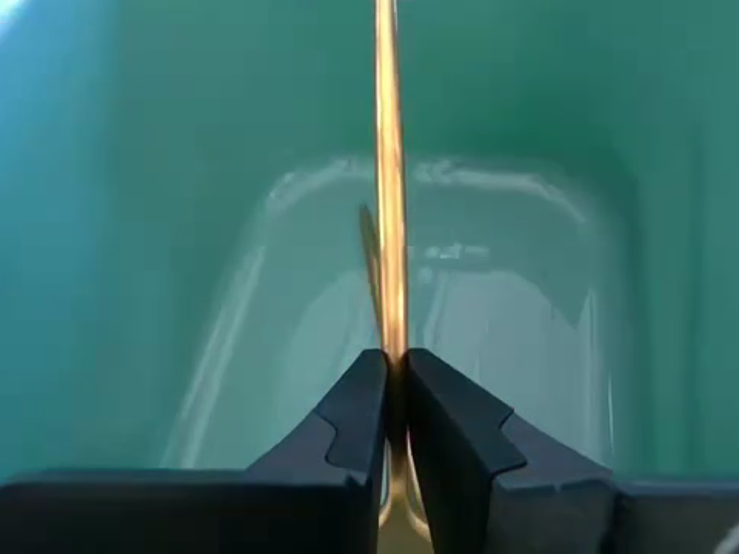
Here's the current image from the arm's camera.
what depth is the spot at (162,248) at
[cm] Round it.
It's 17 cm away.

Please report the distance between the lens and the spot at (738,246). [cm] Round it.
I'd say 13 cm.

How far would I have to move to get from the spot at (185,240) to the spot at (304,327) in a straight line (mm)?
roughly 56 mm

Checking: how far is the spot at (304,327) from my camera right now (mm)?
It's roughly 196 mm from the lens.

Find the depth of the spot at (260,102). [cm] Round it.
About 20 cm.

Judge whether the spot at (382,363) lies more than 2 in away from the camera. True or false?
True

